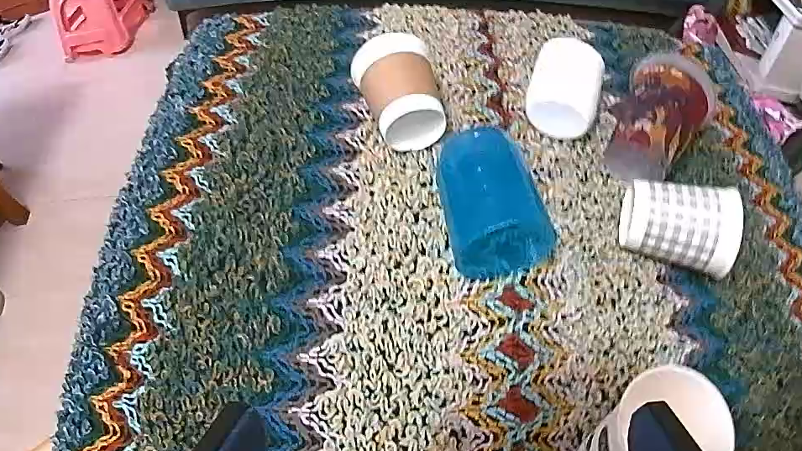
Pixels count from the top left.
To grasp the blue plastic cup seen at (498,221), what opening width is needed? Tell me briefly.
It's about 6.2 cm across.

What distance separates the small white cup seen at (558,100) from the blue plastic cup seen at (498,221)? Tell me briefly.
I'd say 14.8 cm.

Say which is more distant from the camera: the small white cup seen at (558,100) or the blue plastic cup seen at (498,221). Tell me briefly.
The small white cup, by depth.

